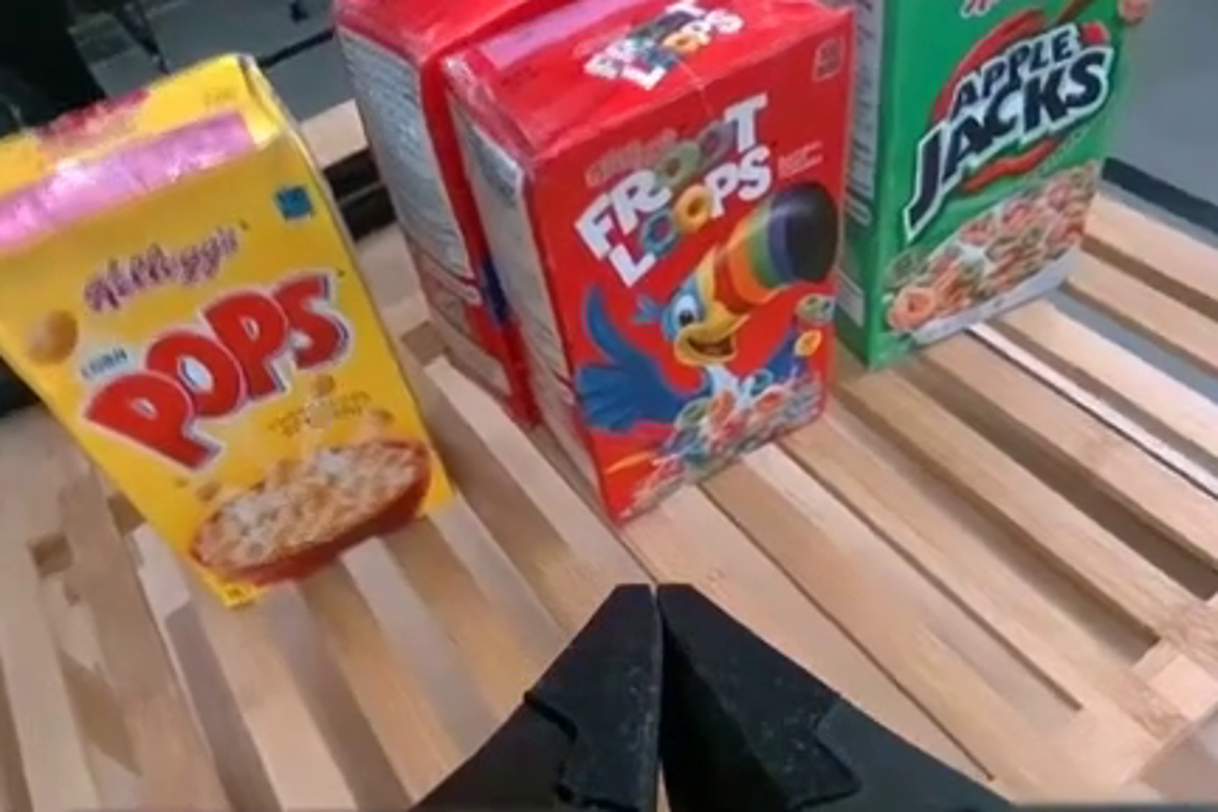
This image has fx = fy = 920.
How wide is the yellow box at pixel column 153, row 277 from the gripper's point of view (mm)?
71
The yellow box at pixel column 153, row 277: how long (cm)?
12.8
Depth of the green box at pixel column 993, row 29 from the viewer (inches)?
8.0
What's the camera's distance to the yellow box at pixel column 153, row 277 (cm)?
18.4
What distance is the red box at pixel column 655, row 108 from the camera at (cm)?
16.5
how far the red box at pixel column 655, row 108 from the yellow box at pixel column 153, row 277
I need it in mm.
105
